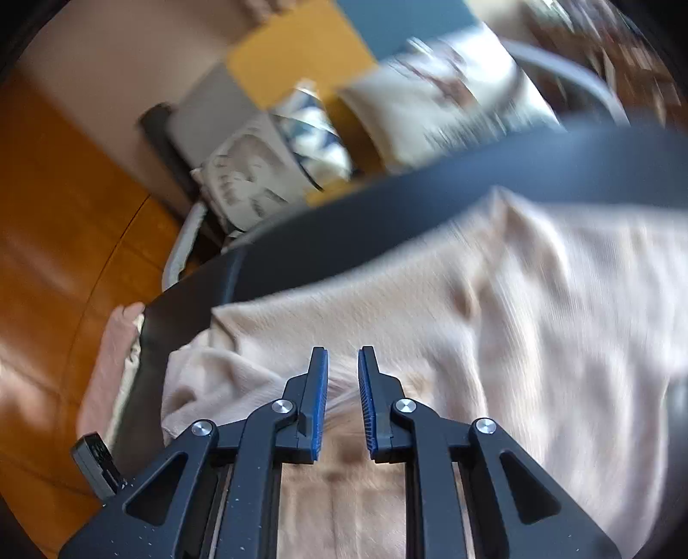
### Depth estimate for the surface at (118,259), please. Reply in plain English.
From the look of it, the surface at (118,259) is 91.6 centimetres from the camera.

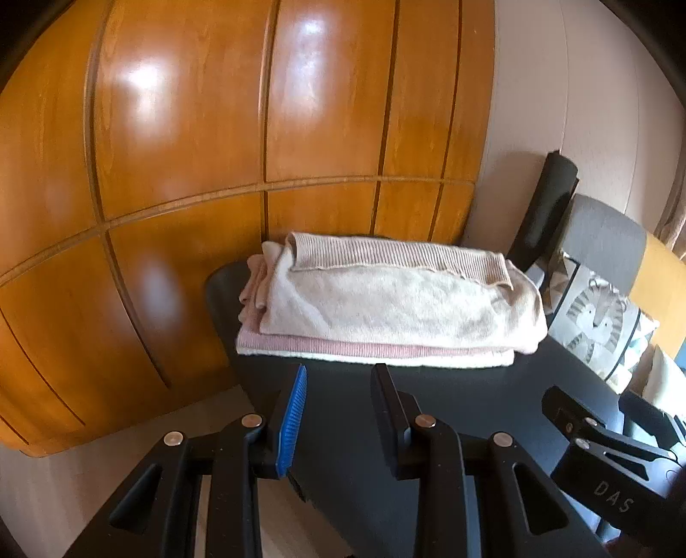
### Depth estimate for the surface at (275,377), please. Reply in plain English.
From the look of it, the surface at (275,377) is 35.7 centimetres from the camera.

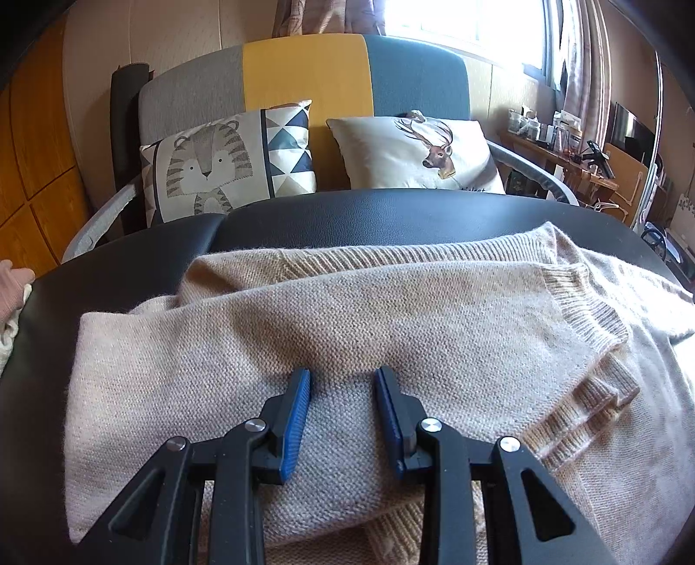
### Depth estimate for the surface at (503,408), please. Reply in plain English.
From the look of it, the surface at (503,408) is 9.9 centimetres from the camera.

